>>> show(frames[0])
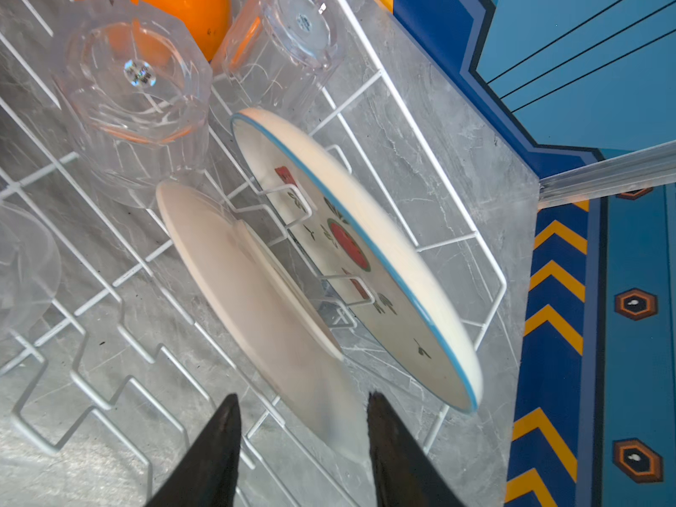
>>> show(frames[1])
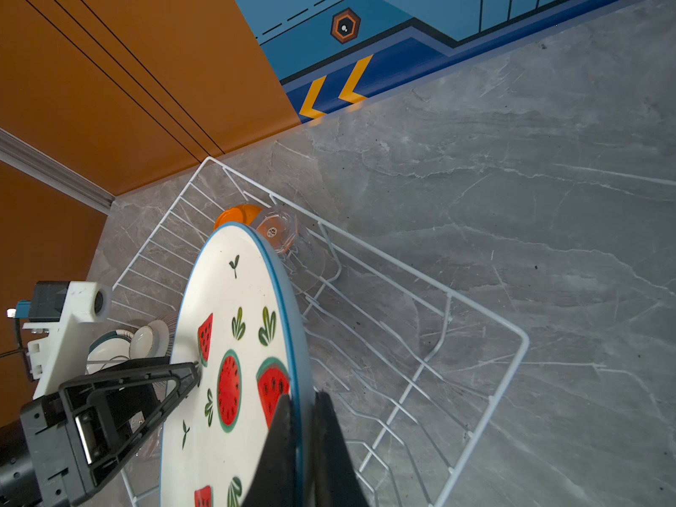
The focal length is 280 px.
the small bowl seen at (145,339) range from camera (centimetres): 37.1
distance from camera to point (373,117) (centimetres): 49.4
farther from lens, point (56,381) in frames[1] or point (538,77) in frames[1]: point (538,77) in frames[1]
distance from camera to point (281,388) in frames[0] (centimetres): 9.5
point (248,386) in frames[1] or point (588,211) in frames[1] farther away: point (588,211) in frames[1]
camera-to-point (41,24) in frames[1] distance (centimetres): 37.7
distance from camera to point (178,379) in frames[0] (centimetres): 21.5
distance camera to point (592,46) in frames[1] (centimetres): 41.0
